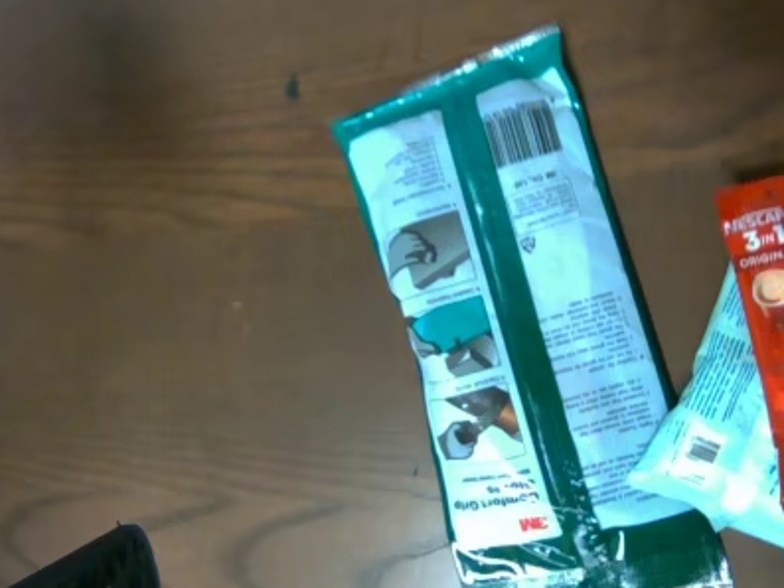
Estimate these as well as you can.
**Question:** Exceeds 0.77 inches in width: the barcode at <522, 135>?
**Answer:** Yes.

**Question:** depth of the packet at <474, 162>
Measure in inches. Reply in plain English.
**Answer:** Roughly 13.5 inches.

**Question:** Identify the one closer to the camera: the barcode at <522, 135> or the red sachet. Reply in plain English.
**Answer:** Going with the red sachet.

